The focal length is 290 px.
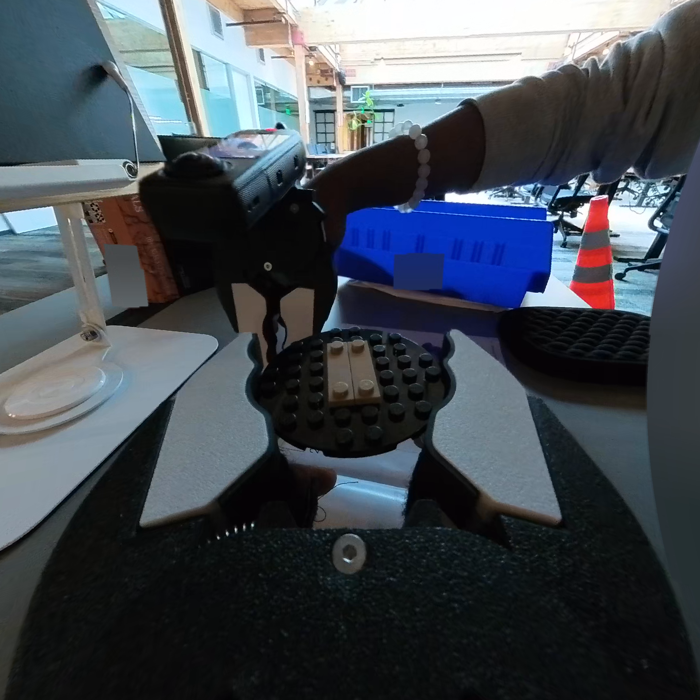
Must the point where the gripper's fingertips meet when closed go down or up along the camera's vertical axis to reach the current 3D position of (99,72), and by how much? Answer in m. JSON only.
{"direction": "up", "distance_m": 0.209}

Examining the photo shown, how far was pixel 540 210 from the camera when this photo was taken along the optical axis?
0.45 meters

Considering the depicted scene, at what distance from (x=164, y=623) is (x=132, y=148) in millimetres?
334

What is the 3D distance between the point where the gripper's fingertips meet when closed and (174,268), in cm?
36.8

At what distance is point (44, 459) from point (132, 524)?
211 millimetres

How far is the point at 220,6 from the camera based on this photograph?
4867mm

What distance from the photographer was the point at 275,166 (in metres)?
0.15

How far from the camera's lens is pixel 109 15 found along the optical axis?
3571 mm

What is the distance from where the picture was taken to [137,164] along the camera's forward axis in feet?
0.76

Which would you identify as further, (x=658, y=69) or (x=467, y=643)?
(x=658, y=69)

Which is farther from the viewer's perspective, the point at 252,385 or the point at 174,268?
the point at 174,268

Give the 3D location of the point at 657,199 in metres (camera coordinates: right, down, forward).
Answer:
(4.525, -2.215, 4.316)

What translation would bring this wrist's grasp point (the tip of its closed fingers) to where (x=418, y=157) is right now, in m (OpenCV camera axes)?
(0.057, -0.153, 0.103)

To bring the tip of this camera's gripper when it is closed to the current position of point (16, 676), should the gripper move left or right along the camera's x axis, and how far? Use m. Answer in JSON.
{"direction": "left", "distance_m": 0.047}

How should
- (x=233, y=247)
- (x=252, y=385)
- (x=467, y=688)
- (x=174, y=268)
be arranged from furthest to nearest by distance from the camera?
(x=174, y=268) → (x=233, y=247) → (x=252, y=385) → (x=467, y=688)

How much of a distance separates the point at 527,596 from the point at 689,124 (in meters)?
0.37

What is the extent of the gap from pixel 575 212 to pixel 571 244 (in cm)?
54.5

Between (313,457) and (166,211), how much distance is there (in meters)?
0.16

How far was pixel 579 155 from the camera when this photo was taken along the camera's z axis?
25.7 centimetres

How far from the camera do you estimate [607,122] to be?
0.785 feet

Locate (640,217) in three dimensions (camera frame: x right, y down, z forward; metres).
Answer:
(4.067, -1.854, 4.108)

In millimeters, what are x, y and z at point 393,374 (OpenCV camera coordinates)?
(15, 9, 103)

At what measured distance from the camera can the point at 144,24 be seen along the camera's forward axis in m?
3.76

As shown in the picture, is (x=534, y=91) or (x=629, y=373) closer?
(x=534, y=91)

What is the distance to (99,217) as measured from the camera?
345 millimetres

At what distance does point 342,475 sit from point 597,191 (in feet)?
15.63

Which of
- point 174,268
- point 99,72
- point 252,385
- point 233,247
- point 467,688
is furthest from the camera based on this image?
point 174,268
